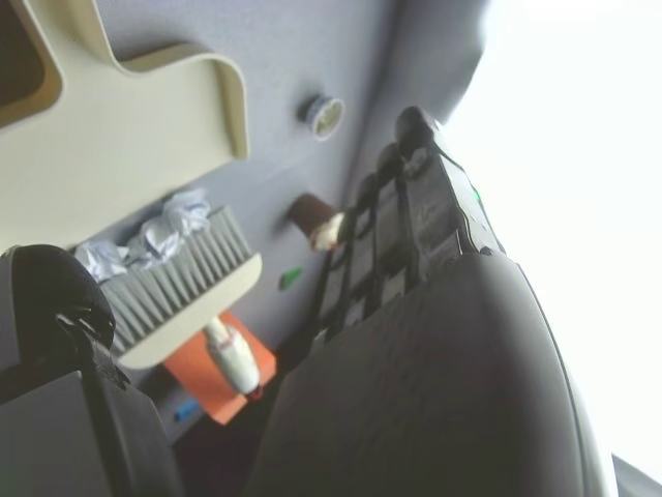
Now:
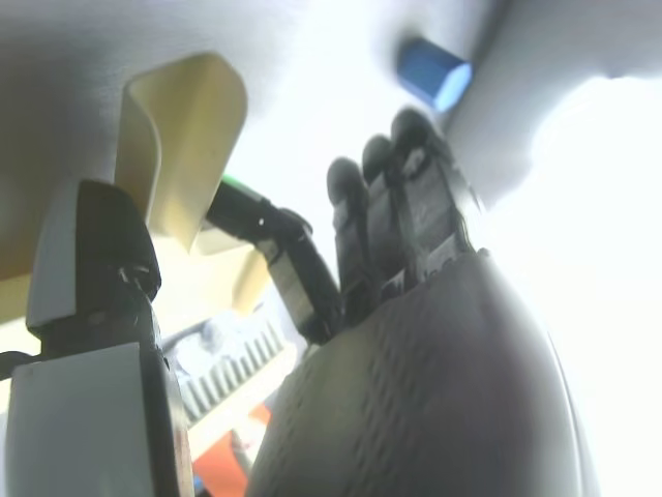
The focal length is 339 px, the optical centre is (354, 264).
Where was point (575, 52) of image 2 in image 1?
out of view
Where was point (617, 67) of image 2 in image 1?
out of view
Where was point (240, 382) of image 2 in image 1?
[208, 285]
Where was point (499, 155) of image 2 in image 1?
[446, 53]
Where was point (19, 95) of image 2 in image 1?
out of view
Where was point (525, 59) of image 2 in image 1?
out of view
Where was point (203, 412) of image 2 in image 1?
[175, 309]
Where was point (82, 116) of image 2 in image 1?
out of view
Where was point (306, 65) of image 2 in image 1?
out of view
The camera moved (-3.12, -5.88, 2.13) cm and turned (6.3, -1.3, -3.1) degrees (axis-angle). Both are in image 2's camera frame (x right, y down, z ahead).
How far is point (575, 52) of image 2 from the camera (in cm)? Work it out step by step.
Same point in image 1: out of view, so can't triangulate
Estimated depth ~ 24.5 cm
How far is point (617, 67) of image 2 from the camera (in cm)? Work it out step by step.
Same point in image 1: out of view, so can't triangulate
Estimated depth ~ 23.4 cm
